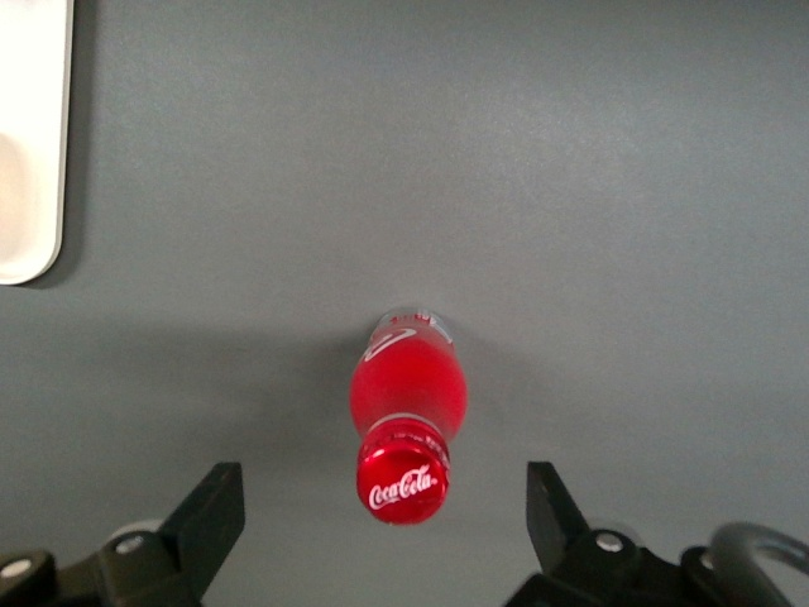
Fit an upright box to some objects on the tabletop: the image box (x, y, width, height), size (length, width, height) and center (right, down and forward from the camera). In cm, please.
1. red coca-cola bottle: [350, 309, 116, 215], [4.3, 3.4, 18.9], [0.1, 2.8, 21.8] cm

